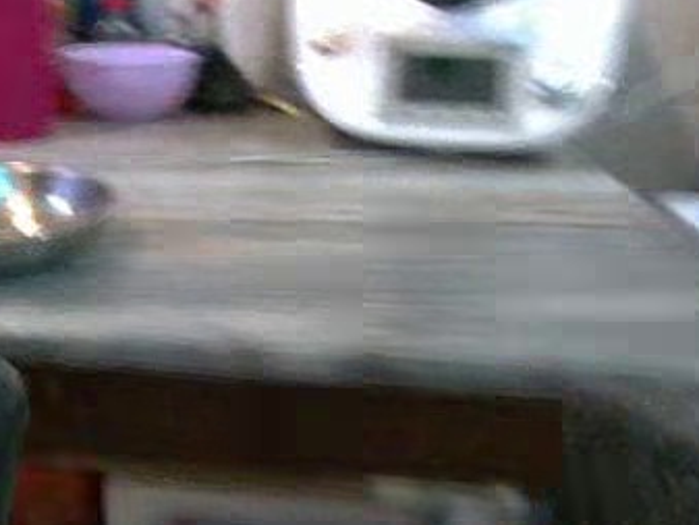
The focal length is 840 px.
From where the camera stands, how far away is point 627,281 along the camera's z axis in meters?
0.505

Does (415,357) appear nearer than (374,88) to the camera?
Yes

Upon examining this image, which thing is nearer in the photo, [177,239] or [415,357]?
[415,357]

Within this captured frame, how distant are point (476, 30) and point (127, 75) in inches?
12.88

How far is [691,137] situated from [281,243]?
706mm

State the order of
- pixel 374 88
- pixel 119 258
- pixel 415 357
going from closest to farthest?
pixel 415 357, pixel 119 258, pixel 374 88

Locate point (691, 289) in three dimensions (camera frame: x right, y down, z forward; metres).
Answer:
(0.185, 0.016, 0.497)

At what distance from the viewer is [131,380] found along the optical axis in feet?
1.318

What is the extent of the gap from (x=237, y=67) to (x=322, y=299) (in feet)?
1.894

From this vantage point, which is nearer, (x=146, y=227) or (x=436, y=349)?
(x=436, y=349)

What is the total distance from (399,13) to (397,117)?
104mm

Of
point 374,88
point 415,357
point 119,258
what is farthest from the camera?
point 374,88

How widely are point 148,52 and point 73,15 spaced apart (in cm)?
11.6

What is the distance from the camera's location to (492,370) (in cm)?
39.7

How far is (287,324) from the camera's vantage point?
41.3cm

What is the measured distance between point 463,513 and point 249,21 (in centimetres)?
58.8

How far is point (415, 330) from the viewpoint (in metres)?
0.416

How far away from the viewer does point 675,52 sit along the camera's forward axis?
3.386 feet

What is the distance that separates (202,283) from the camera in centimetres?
45.6

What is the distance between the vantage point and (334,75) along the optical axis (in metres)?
0.777

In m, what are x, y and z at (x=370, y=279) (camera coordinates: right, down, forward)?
(0.010, 0.009, 0.479)

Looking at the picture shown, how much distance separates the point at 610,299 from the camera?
47.4 cm

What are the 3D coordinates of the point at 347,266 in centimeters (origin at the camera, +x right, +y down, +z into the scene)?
(-0.3, 0.3, 49.4)
